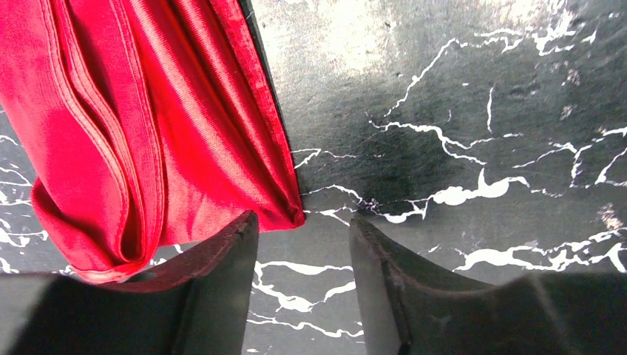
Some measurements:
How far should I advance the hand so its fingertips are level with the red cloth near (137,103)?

Roughly 4.4 cm.

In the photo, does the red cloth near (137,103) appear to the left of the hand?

yes

